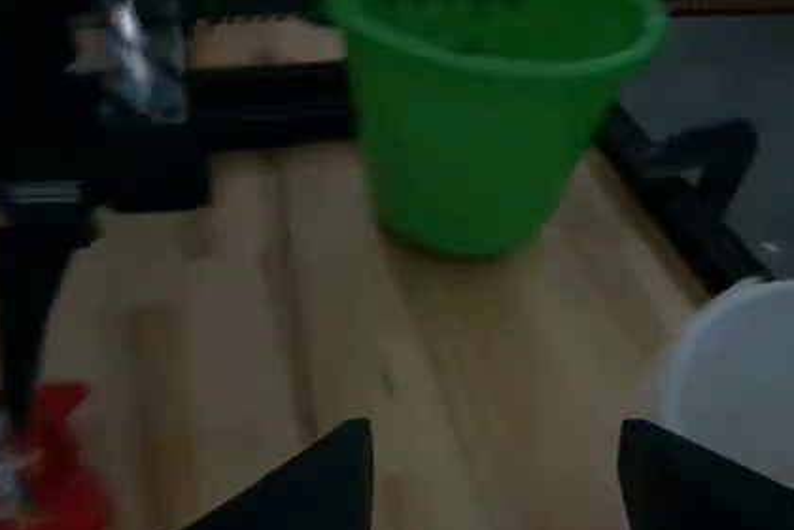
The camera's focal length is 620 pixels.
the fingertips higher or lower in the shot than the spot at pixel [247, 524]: Higher.
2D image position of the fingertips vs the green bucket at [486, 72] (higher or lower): Lower.
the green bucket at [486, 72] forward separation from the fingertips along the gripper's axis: 0.165 m.
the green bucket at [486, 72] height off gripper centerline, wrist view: Up 0.070 m.
